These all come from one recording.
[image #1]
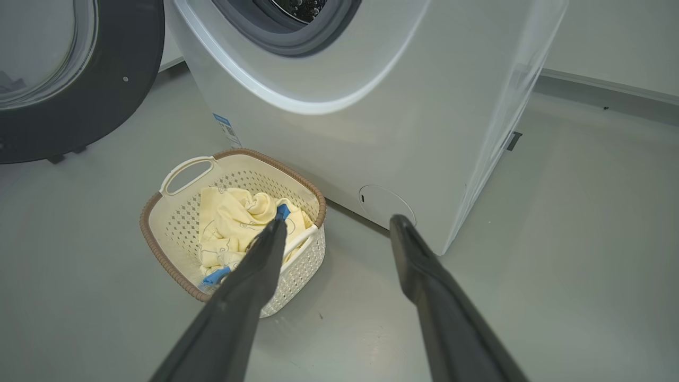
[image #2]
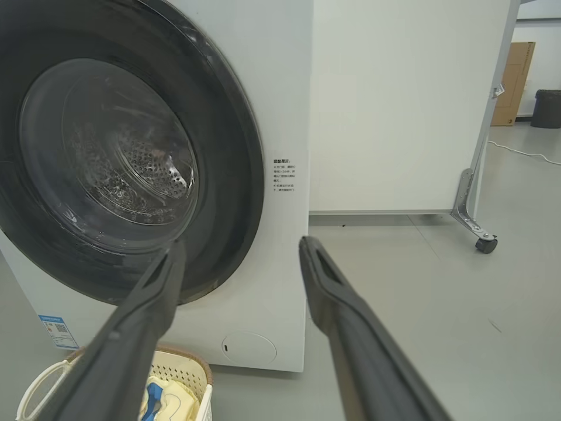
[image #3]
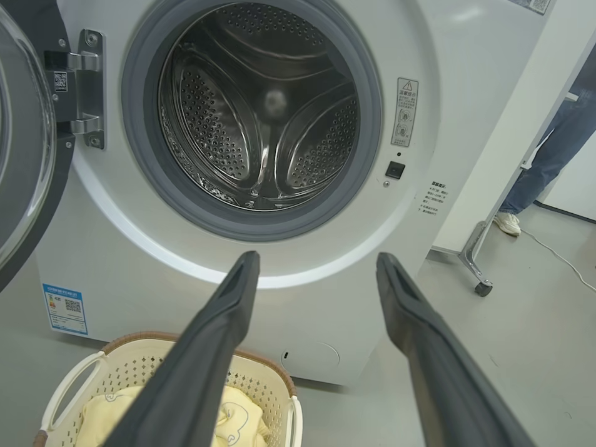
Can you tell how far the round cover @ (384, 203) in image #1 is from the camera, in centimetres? 42.2
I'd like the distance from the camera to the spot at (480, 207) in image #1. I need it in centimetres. 51.2
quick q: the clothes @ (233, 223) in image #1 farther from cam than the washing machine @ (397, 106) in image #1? yes
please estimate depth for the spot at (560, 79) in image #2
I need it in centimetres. 276.1
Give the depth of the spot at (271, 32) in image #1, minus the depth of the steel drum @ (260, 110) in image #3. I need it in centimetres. -6.3
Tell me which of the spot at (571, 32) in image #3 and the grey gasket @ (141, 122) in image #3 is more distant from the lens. spot at (571, 32) in image #3
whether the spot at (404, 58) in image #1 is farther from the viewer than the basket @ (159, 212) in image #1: no
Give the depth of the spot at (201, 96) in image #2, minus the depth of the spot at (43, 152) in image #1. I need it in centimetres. -7.2
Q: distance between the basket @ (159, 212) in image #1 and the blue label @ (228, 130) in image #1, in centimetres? 26.2
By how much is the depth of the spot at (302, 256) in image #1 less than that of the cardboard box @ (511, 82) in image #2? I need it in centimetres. 228.5
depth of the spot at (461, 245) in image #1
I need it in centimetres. 46.4
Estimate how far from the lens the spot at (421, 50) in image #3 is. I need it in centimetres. 33.5
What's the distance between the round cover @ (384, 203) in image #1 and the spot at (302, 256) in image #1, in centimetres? 15.2
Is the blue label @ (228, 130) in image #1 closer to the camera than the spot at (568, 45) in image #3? yes
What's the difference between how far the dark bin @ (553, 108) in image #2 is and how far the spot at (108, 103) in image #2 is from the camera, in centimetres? 219.0
